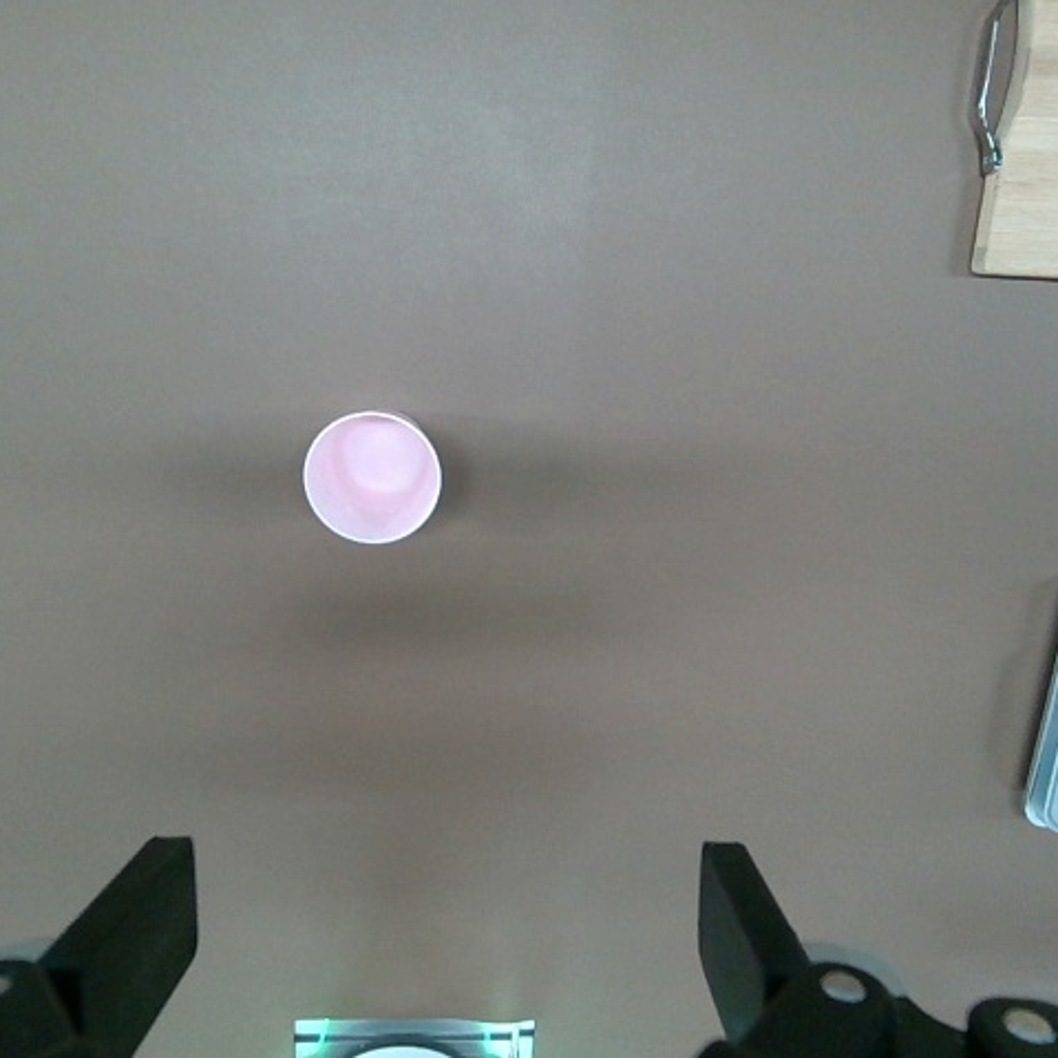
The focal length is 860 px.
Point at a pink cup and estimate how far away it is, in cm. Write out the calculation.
Position in the image: (372, 478)
Edge pixels: (303, 478), (442, 478)
Size in the image = 442 - 303 = 139 px
Actual size: about 8.4 cm
Depth = focal length * actual size / size in the image = 860 * 8.4 / 139 = 52.0 cm
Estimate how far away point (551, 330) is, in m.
0.544
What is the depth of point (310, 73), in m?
0.495
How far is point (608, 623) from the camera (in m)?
0.603
